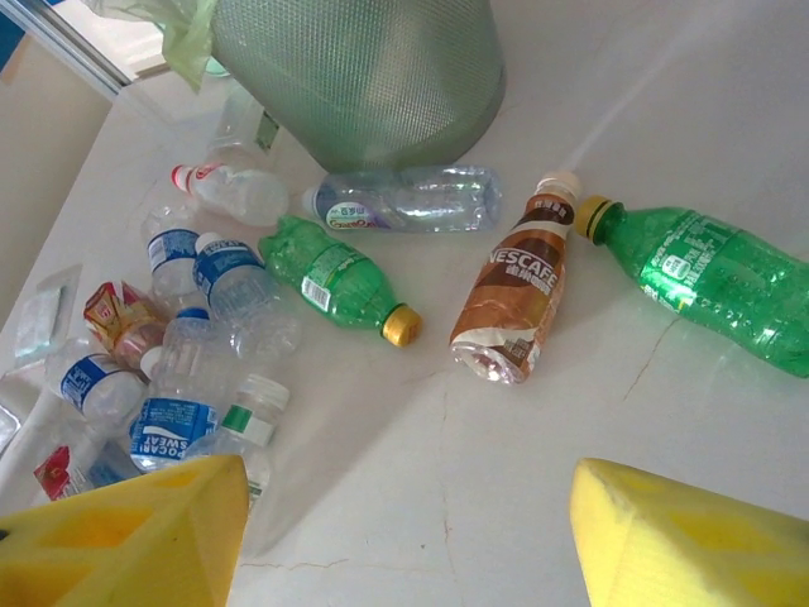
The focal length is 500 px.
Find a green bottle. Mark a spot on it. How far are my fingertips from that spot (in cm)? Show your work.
Where the fingertips would meet: pixel (409, 481), depth: about 9.4 cm
Green bottle: pixel (709, 271), depth: about 27.2 cm
Ahead = object depth - fingertip depth = 27.2 - 9.4 = 17.8 cm
Right of the fingertips: about 16.9 cm
Down from the fingertips: about -5.1 cm
Distance = sqrt(ahead^2 + right^2 + down^2) = sqrt(17.8^2 + 16.9^2 + (-5.1)^2) = 25.1 cm
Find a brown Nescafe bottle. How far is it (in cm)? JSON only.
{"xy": [498, 335], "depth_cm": 30.6}
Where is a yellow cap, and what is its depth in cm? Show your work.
Position in the image: (402, 325)
Opposite edges: (392, 341), (414, 311)
Size in the image = sqrt((414 - 392)^2 + (341 - 311)^2) = 37 px
Physical size: about 2.9 cm
Depth = focal length * physical size / size in the image = 500 * 2.9 / 37 = 39.2 cm
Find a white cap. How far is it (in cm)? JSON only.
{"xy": [209, 237], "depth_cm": 49.5}
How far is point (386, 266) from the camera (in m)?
0.44
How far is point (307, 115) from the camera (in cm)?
39.5
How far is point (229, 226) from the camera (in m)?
0.55
